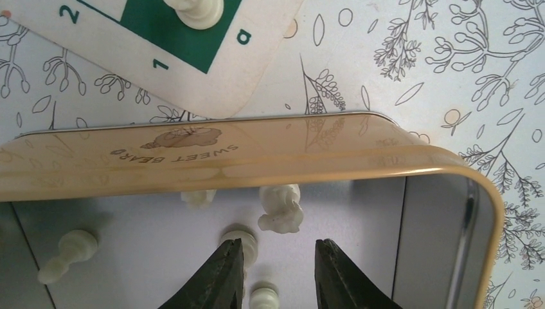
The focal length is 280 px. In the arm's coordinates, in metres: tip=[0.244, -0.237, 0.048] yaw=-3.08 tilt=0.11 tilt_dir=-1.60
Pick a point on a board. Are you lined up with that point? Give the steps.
Board: at (199, 67)
Where the gripper would land: (278, 240)
Offset right in the image ≈ -0.030 m
Offset up in the image ≈ 0.061 m
Image right, in the arm's axes = (cos(yaw), sin(yaw)) = (cos(-3.08), sin(-3.08)) = (-0.998, -0.062)
Image up, in the arm's axes = (-sin(yaw), cos(yaw)) = (0.062, -0.998)
Move = offset right · image right + offset up · image up = -0.030 · (-0.998, -0.062) + 0.061 · (0.062, -0.998) = (0.034, -0.059) m
Target = tip + move = (0.244, -0.237) + (0.034, -0.059) = (0.278, -0.296) m
Distance to move = √(0.034² + (-0.059)²) = 0.068 m
Lined up (within 0.02 m)? 0.068 ≥ 0.02, so no
